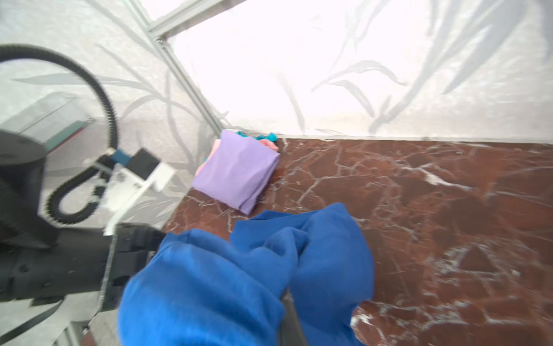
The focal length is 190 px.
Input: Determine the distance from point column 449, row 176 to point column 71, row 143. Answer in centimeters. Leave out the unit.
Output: 87.8
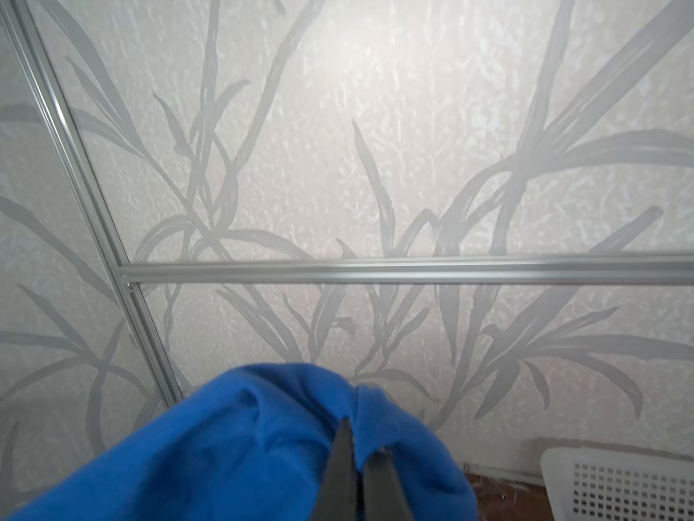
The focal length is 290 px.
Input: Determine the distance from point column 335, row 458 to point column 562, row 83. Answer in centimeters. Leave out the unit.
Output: 44.2
